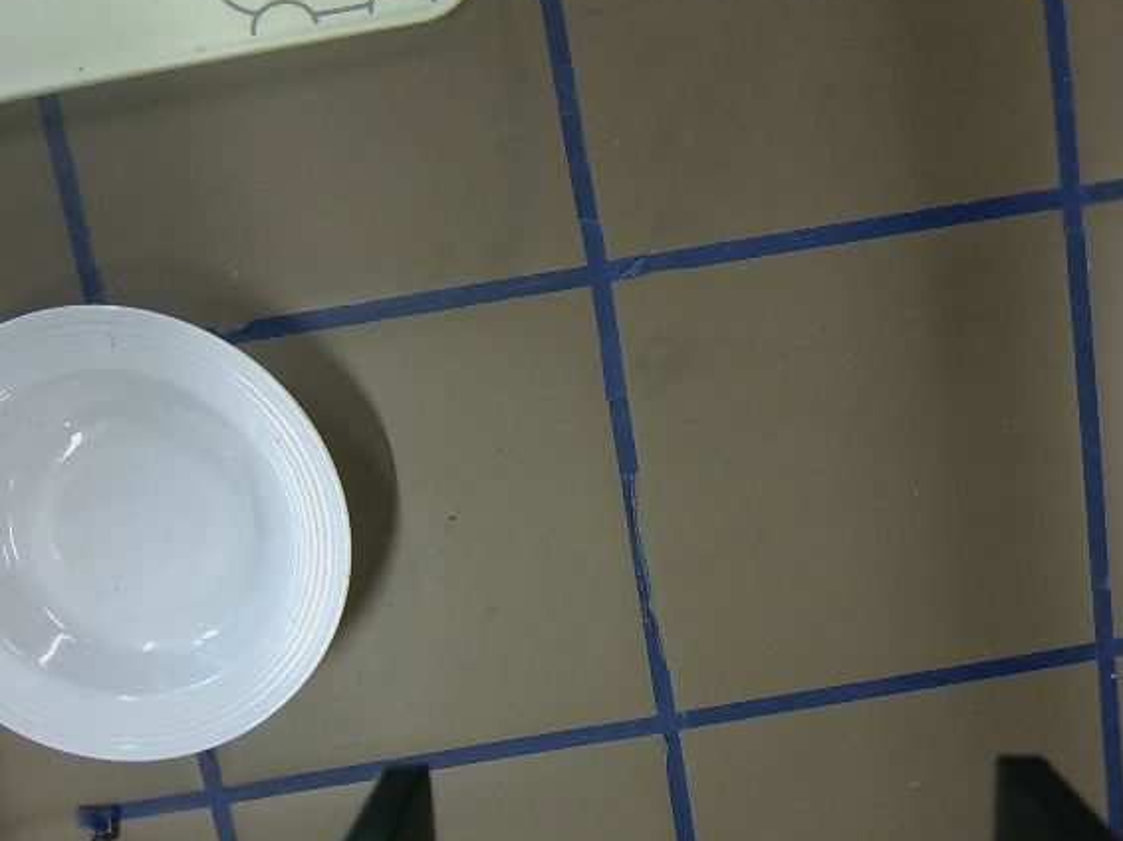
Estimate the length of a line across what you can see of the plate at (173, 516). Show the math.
True size: about 21.6 cm
Opposite edges: (175, 320), (175, 754)
Size in pixels = 754 - 320 = 434 px
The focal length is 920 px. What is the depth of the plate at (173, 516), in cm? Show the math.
Depth = focal length * true size / size in pixels = 920 * 21.6 / 434 = 45.8 cm
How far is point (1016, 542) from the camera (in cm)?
49.0
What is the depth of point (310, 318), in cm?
46.1
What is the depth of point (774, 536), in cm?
48.6
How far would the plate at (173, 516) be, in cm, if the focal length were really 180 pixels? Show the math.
Depth = focal length * true size / size in pixels = 180 * 21.6 / 434 = 9.0 cm
